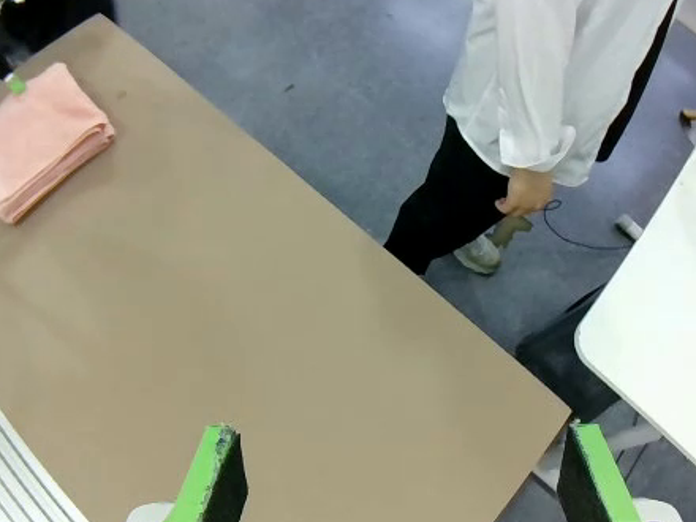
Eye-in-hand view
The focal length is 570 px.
What's the camera's distance to pixel (276, 125)? [millimeters]
approximately 2066 mm
How far is the towel at (34, 138) from me, looking through this camera? [millimeters]
approximately 846 mm
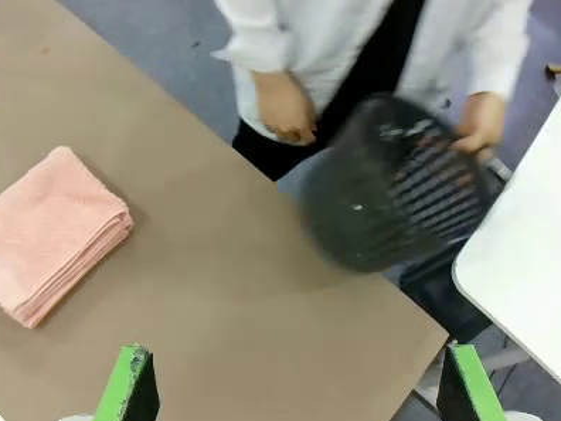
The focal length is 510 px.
What's the camera's distance to pixel (519, 220)? [millimeters]
approximately 957 mm
How far is pixel (24, 245) from me, looking through this camera? [millimeters]
approximately 715 mm
